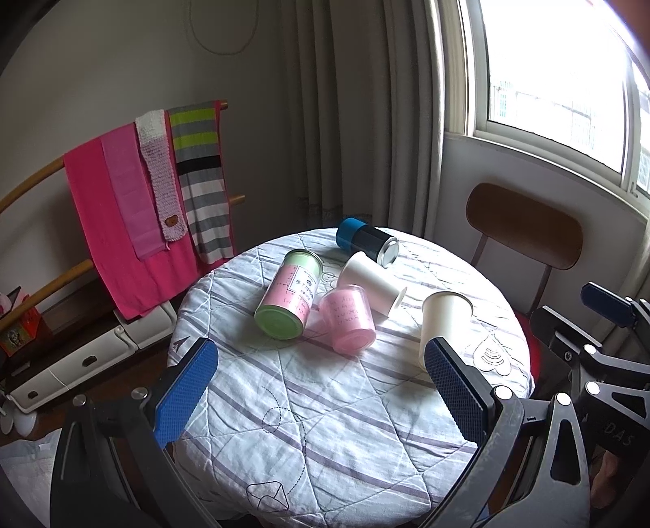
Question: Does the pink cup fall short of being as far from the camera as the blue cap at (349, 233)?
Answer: yes

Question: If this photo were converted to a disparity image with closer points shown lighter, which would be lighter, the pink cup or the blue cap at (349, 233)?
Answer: the pink cup

